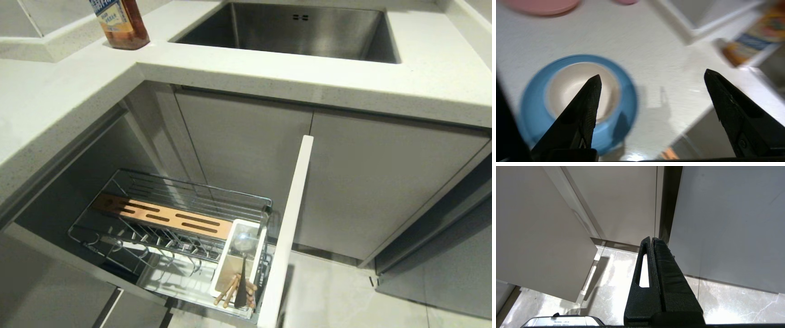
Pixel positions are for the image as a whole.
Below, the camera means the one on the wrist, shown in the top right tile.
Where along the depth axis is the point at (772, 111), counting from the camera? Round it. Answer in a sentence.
From the viewpoint of this photo, the point at (772, 111) is 36 centimeters away.
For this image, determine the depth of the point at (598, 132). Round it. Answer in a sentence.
From where the picture was taken, the point at (598, 132) is about 26 centimeters away.
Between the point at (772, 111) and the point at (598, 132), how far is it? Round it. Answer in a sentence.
Measured point to point, the point at (598, 132) and the point at (772, 111) are 41 centimeters apart.
